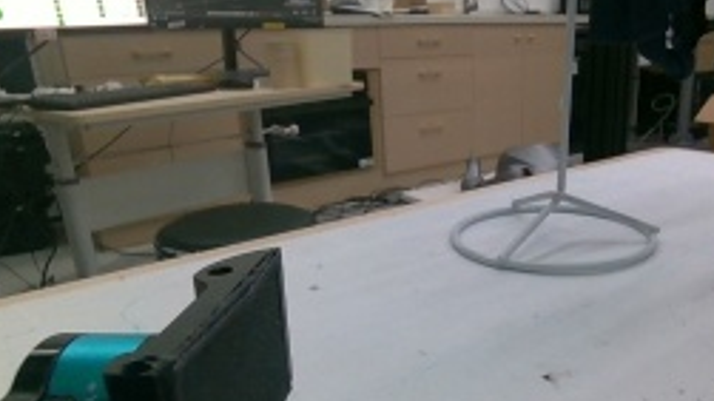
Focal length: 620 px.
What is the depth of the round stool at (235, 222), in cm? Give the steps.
Physical size ≈ 30.1 cm
Edge pixels: (153, 241), (301, 208)
Apparent size = √((301 − 153)² + (241 − 208)²) = 152 px
Distance from the camera = focal length × physical size / apparent size = 620 × 30.1 / 152 = 122.8 cm
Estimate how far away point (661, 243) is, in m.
0.410
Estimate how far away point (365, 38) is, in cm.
282.7
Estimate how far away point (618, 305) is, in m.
0.318
